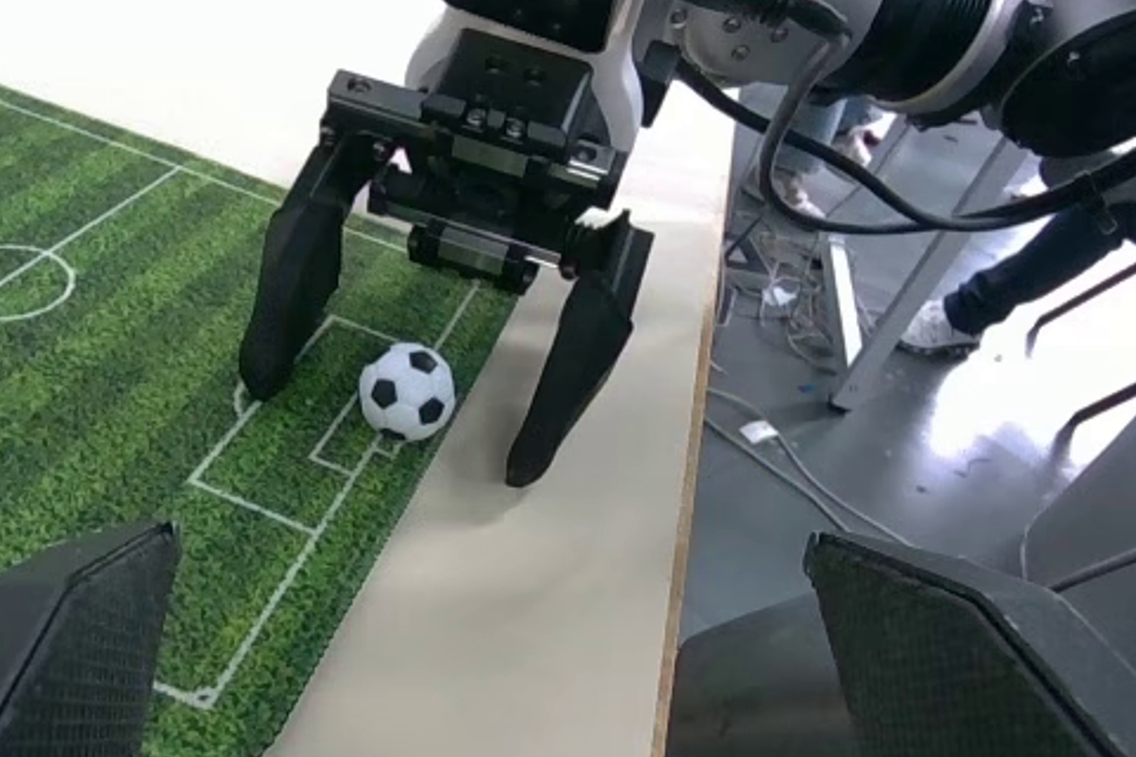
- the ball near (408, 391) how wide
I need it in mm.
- 22 mm
